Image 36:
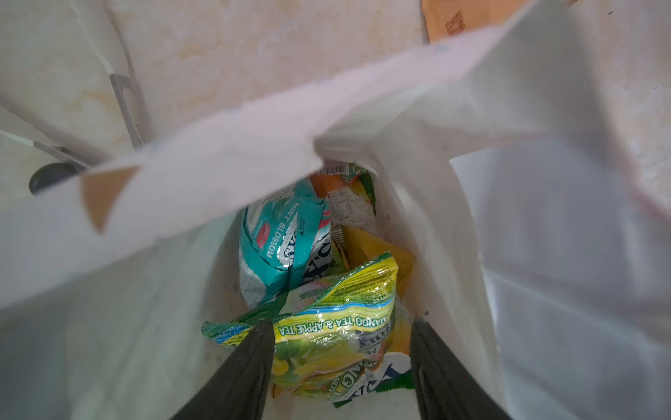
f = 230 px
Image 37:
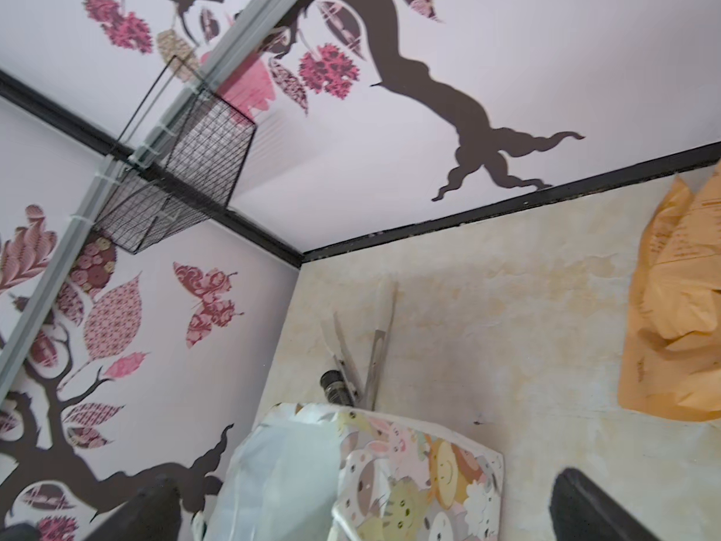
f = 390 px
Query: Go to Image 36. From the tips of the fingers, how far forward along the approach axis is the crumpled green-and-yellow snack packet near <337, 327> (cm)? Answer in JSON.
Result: {"answer_cm": 3.4}
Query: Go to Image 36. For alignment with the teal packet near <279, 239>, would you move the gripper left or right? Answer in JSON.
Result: {"answer": "left"}
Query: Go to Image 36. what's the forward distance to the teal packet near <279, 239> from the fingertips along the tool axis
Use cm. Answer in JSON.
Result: {"answer_cm": 6.8}
